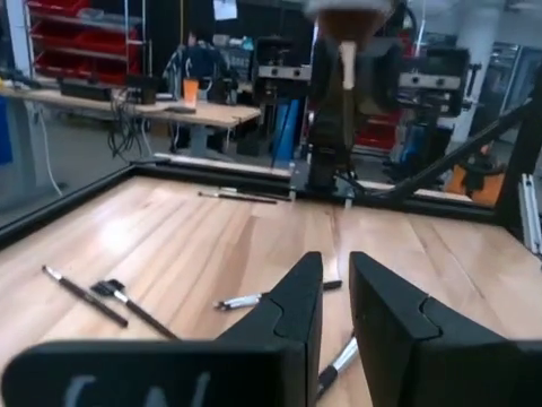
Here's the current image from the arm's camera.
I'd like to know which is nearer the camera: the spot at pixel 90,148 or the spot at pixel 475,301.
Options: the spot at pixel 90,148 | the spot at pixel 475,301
the spot at pixel 475,301

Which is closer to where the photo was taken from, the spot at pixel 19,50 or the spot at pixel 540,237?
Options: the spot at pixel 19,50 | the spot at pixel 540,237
the spot at pixel 540,237

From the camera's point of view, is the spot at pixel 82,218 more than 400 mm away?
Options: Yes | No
Yes

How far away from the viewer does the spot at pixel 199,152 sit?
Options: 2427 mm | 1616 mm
2427 mm

